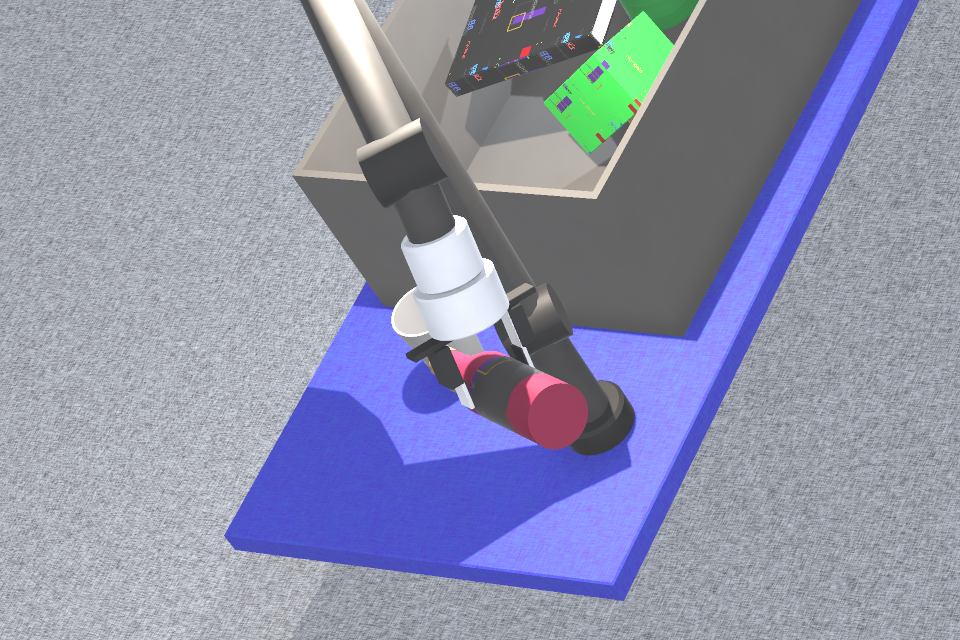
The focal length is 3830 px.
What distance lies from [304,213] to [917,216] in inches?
41.90

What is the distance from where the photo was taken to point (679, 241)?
3957 millimetres

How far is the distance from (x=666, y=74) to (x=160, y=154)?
2.366m

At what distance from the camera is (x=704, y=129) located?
13.046ft

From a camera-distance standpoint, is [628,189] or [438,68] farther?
[438,68]

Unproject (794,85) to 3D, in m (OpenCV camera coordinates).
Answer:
(0.337, -0.251, 4.105)

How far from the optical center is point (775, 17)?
13.337 ft

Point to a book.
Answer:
(525, 38)

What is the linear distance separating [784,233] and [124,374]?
203.9 centimetres

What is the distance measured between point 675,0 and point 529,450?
60.9 cm

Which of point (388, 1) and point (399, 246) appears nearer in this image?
point (399, 246)

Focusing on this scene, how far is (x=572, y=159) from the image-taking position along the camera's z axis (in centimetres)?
423.4

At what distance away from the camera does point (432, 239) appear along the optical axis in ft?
11.149

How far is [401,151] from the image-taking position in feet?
11.038

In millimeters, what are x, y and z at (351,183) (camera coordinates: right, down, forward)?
(-135, -144, 4033)

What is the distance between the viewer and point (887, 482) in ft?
16.436

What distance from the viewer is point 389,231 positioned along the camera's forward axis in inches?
160.57
